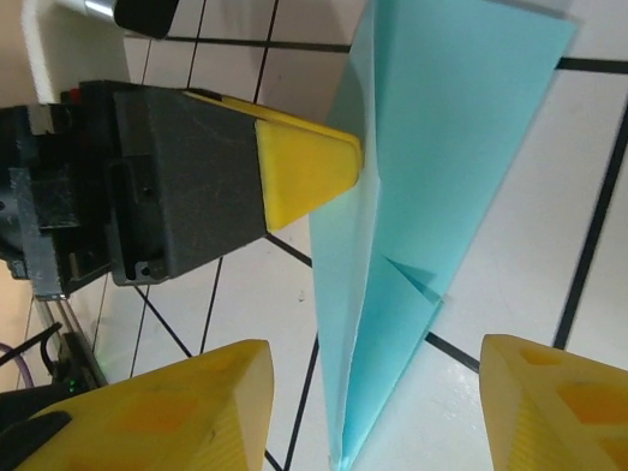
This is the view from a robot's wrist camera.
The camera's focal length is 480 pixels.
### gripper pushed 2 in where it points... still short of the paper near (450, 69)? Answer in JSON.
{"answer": true}

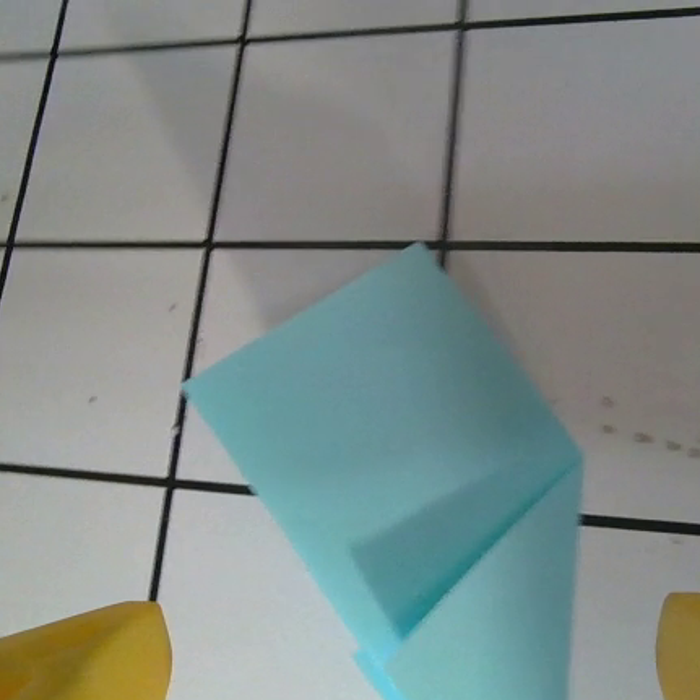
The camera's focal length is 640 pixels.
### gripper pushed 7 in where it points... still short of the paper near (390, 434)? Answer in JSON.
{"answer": false}

